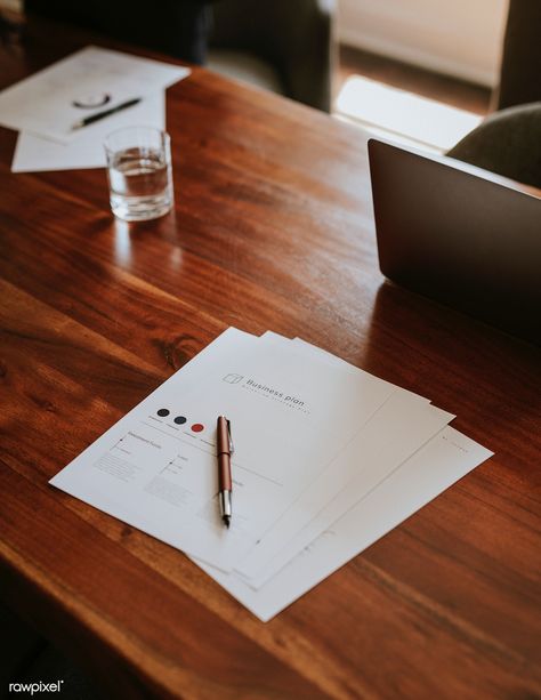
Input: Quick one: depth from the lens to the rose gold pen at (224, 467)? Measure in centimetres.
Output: 117.9
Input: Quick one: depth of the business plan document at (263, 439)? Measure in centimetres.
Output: 122.3
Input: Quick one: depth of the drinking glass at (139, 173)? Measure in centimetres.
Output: 154.9
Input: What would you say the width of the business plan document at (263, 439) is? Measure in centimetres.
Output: 17.0
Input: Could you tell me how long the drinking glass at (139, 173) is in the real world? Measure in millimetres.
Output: 112
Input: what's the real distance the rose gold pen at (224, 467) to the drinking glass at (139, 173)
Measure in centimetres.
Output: 50.1
